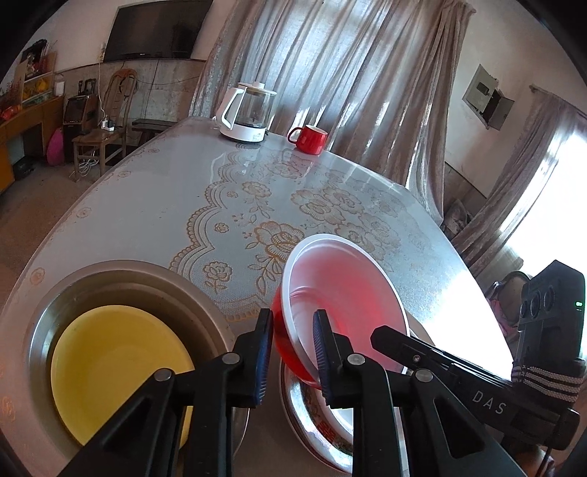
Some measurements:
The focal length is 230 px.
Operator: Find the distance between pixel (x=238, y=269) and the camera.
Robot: 254 mm or so.
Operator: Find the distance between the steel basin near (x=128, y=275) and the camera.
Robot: 143 mm or so.
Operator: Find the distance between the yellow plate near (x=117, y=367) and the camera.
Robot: 123 mm or so.
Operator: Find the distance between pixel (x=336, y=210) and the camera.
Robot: 457 mm or so.
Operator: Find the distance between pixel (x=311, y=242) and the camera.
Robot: 148 mm or so.
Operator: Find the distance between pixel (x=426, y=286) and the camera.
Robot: 386 mm or so.
